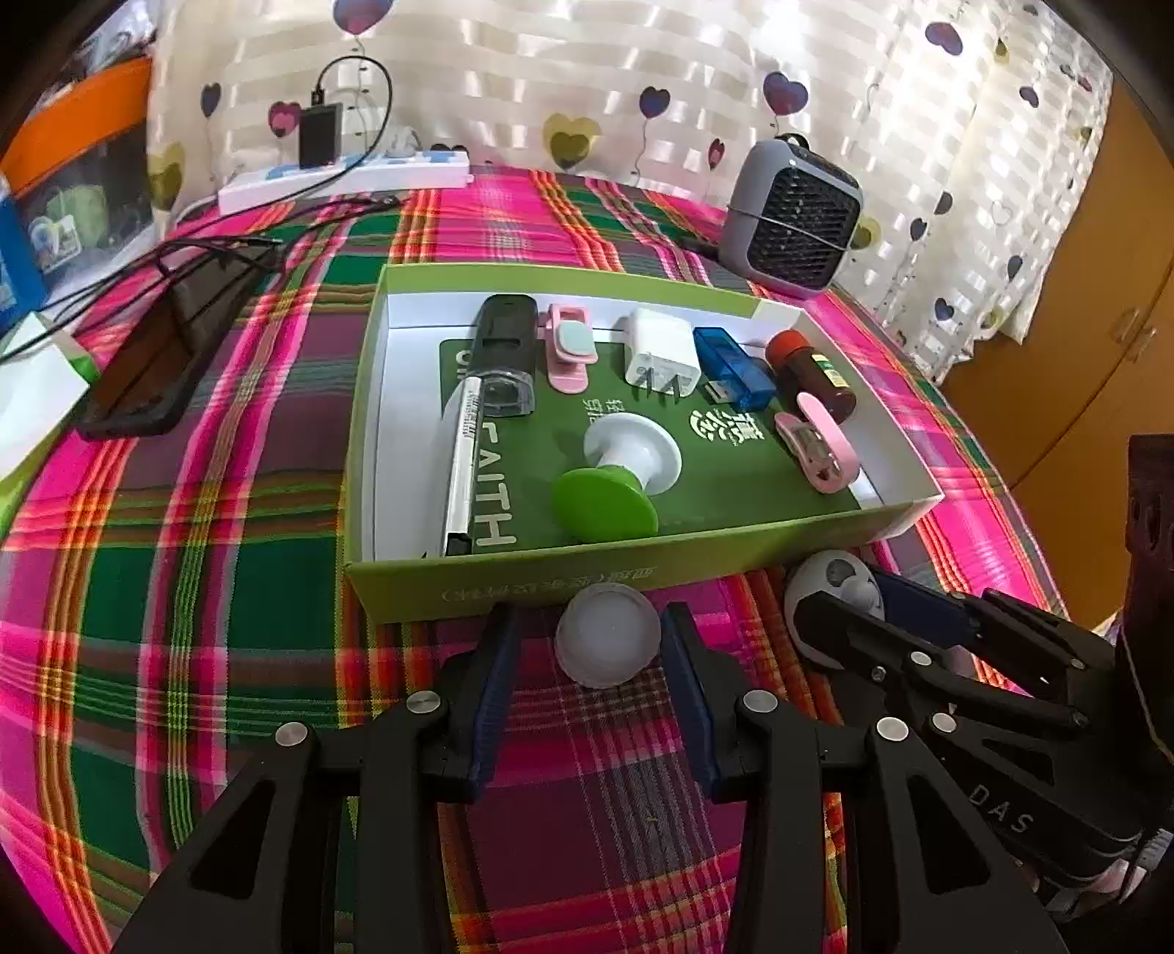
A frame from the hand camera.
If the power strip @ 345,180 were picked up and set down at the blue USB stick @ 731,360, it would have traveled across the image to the right.
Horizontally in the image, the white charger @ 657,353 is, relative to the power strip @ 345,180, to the right.
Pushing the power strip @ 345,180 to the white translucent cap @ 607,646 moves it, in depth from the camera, closer
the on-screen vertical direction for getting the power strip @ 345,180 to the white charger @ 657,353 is down
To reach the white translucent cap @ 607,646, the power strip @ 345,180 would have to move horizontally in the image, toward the right.
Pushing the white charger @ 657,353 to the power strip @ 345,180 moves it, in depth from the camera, farther
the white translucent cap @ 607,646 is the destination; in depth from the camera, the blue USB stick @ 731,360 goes closer
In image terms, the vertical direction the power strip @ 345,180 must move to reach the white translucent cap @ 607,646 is down.
